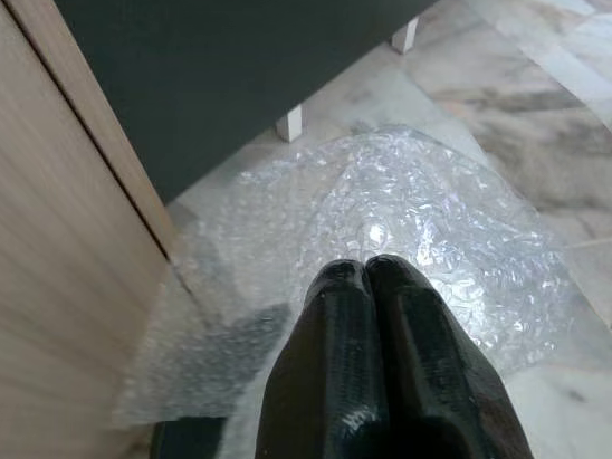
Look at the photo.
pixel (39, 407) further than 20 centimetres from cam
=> yes
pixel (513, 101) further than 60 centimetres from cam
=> yes
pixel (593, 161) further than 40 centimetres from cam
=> yes
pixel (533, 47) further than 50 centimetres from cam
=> yes
